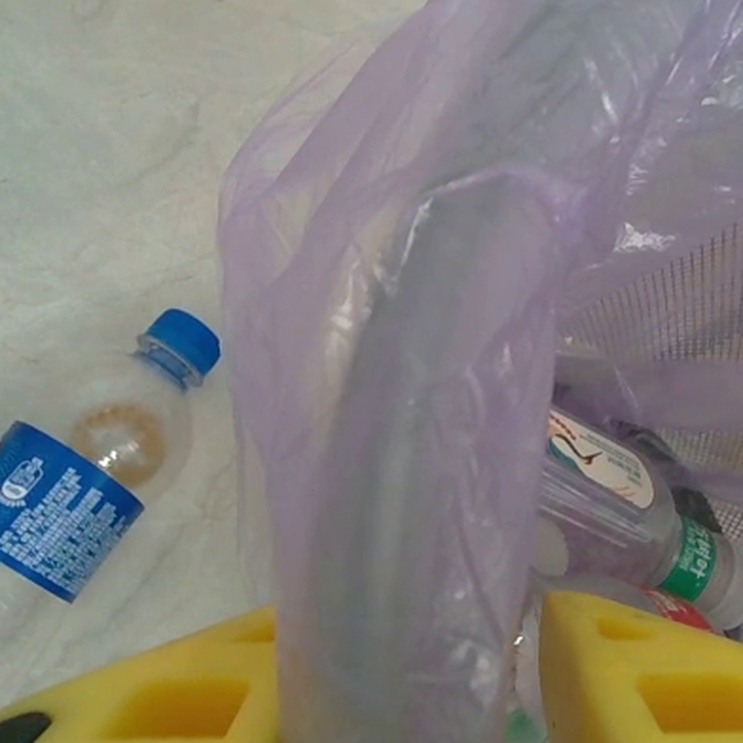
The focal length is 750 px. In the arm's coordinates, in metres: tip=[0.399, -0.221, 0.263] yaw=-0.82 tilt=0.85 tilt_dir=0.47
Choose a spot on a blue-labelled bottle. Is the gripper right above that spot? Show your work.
Blue-labelled bottle: at (36, 510)
Going straight down, the gripper lands at: (263, 627)
Offset right in the image: about -0.082 m
Offset up in the image: about 0.037 m
Image right, in the arm's axes = (cos(yaw), sin(yaw)) = (cos(-0.82), sin(-0.82)) = (0.682, -0.731)
Image up, in the arm's axes = (-sin(yaw), cos(yaw)) = (0.731, 0.682)
Move = offset right * image right + offset up * image up = -0.082 * (0.682, -0.731) + 0.037 * (0.731, 0.682) = (-0.029, 0.085) m
Goal = tip + move = (0.399, -0.221) + (-0.029, 0.085) = (0.370, -0.136) m
Distance to move = sqrt((-0.029)^2 + 0.085^2) = 0.090 m
Lined up (within 0.02 m)? 0.090 >= 0.02, so no
